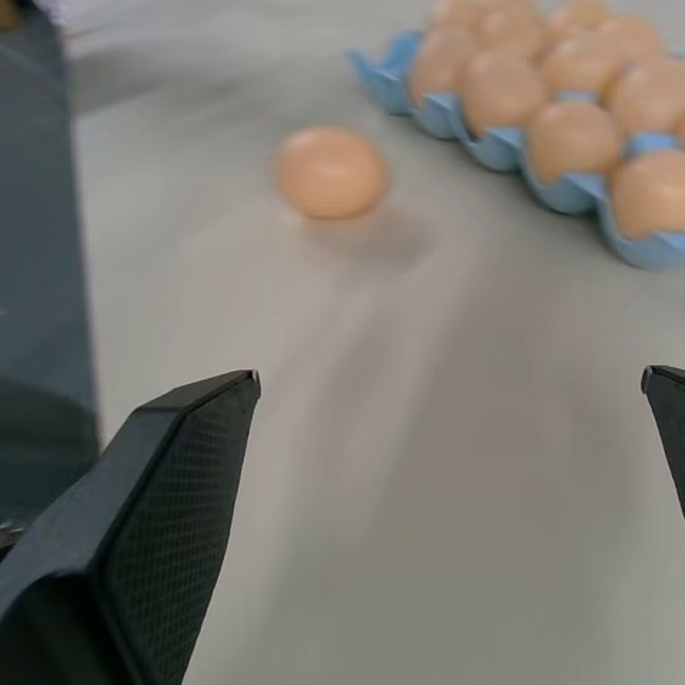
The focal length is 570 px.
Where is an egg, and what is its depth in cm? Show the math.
Position in the image: (665, 191)
Edges: (660, 152), (668, 231)
Apparent size = √((668 − 660)² + (231 − 152)²) = 79 px
True size ≈ 3.1 cm
Distance from the camera = focal length × true size / apparent size = 570 × 3.1 / 79 = 22.4 cm
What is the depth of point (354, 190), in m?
0.247
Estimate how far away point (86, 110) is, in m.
0.376
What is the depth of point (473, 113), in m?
0.272
